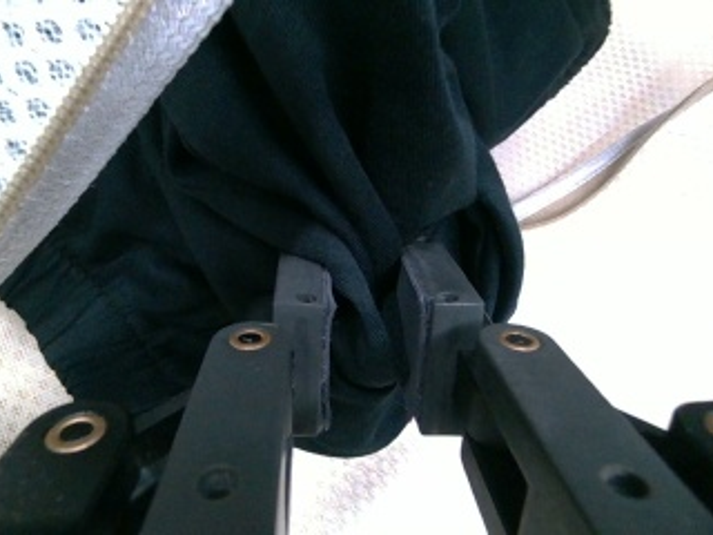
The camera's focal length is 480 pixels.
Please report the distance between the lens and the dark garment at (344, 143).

Roughly 9 cm.

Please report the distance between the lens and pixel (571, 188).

Roughly 19 cm.

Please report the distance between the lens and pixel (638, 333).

Roughly 18 cm.

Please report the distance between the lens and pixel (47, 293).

Roughly 11 cm.

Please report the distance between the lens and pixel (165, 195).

Roughly 10 cm.

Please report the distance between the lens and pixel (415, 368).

Roughly 9 cm.

